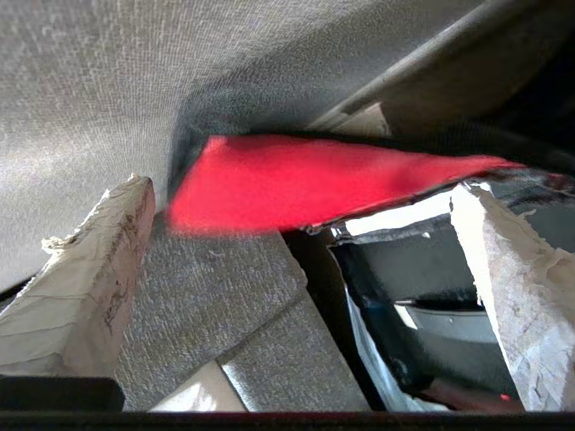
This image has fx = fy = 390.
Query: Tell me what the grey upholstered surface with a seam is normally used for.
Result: Upholstery like that normally covers a seat or similar furniture for people to sit on.
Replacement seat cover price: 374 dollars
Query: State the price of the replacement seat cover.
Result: The replacement seat cover costs 374 dollars.
Query: What's the depth to pixel (x=233, y=311)?
Result: The range from the camera to pixel (x=233, y=311) is 26.9 inches.
Query: The spot located at (x=425, y=263) and pixel (x=178, y=357): which of them is farther from the lens?
Result: Of the spot located at (x=425, y=263) and pixel (x=178, y=357), the one farther from the camera is pixel (x=178, y=357).
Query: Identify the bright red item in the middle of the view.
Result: A piece of red fabric-like material
Query: How much farther than pixel (x=431, y=347) is pixel (x=188, y=298) from the camera?
Result: The offset in depth of pixel (x=188, y=298) relative to pixel (x=431, y=347) is 10.3 inches.
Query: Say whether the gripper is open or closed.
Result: It is open.
